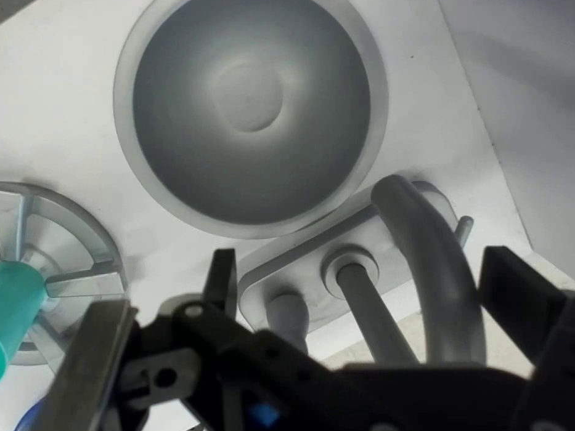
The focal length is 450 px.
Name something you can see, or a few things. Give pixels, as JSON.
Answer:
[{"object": "spout", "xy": [434, 261]}]

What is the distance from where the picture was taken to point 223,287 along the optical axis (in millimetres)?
127

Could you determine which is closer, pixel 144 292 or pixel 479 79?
pixel 479 79

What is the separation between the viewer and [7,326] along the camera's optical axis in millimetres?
240

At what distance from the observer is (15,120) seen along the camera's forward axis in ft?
0.89

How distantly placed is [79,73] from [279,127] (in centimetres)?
12.5

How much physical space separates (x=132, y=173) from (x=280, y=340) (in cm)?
22.8

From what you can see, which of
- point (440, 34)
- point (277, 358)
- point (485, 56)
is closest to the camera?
point (277, 358)

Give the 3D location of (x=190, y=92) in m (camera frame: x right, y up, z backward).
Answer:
(-0.063, 0.080, -0.291)

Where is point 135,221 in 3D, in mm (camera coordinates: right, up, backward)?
(-103, -4, -305)

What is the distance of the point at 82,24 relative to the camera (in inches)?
10.14

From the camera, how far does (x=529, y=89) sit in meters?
0.20

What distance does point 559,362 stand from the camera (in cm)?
8.8

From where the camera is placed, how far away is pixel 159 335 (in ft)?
0.37

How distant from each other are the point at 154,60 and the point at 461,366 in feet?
0.81

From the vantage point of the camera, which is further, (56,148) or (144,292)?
(144,292)

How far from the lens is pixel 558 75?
0.18 metres

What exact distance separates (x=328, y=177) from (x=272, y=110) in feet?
0.19
